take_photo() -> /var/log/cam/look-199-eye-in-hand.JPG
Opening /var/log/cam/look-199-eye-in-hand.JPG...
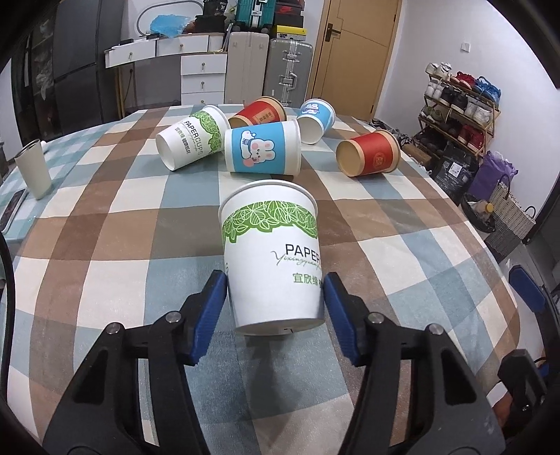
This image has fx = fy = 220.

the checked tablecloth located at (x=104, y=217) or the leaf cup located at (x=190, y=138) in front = checked tablecloth
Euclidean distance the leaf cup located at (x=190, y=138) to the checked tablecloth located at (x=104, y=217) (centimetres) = 13.7
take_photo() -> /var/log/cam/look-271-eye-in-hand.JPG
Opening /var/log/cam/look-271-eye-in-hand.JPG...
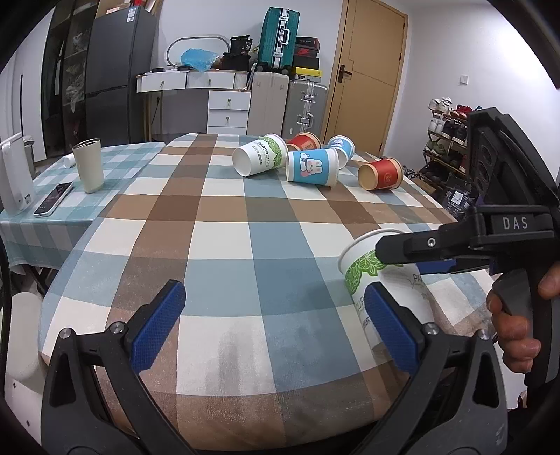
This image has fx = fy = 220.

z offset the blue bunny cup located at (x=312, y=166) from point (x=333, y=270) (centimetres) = 13.6
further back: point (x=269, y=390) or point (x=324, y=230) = point (x=324, y=230)
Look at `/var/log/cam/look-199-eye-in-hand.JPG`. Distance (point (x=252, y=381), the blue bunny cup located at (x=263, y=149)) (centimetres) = 21.7
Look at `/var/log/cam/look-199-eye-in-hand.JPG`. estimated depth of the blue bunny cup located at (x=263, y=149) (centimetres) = 22.8
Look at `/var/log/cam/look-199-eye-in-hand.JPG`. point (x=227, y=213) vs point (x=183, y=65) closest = point (x=227, y=213)
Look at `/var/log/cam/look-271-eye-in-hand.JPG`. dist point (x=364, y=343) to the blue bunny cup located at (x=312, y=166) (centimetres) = 28.2
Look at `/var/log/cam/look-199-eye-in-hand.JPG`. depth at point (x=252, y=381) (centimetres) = 10.8
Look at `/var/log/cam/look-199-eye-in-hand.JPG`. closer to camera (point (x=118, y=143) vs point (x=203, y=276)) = point (x=203, y=276)
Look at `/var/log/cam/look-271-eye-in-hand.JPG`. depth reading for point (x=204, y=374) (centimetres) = 11.2
